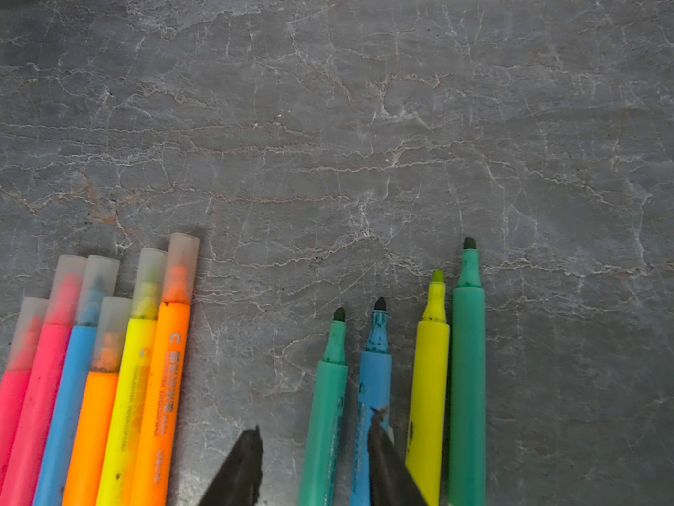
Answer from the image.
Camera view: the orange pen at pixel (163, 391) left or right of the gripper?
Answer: left
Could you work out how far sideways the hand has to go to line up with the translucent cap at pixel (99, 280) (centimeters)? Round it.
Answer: 11 to the left
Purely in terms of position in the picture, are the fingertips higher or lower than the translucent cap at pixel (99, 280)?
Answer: lower
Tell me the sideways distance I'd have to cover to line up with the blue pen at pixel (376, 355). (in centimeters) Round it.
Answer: 3 to the right
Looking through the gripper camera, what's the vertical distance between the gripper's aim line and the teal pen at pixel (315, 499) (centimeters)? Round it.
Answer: 6 down
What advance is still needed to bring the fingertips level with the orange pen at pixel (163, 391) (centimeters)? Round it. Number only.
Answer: 5
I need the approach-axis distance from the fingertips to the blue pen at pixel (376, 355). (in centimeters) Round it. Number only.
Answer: 6
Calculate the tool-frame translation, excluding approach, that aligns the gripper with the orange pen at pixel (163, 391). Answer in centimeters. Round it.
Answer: 7 to the left / 3 down
